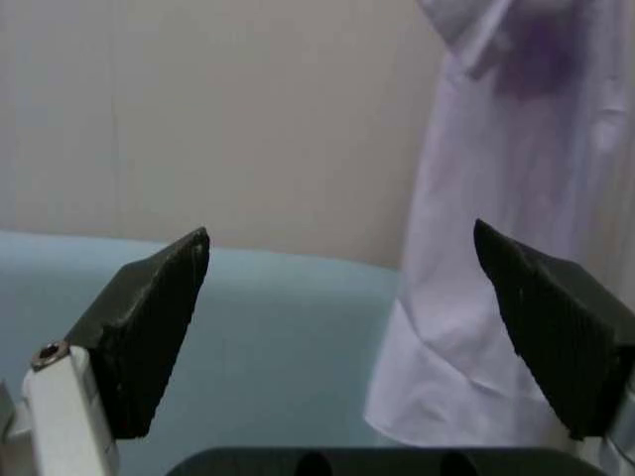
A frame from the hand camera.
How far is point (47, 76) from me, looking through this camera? 0.60 metres.
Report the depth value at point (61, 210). 0.65 metres.
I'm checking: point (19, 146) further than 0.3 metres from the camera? Yes.
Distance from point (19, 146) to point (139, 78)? 0.26 metres.
